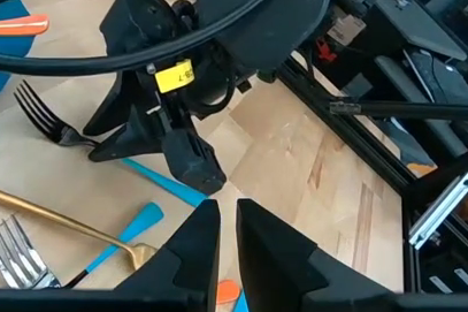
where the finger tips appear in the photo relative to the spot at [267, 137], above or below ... Below.
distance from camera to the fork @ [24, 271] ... 24 cm.
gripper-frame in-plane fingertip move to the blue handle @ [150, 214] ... Left: 5 cm; down: 11 cm.
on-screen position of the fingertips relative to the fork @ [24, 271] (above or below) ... Above.
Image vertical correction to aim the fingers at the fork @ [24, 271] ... Down.
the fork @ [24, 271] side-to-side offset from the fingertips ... Left: 12 cm.
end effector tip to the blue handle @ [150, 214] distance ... 22 cm.
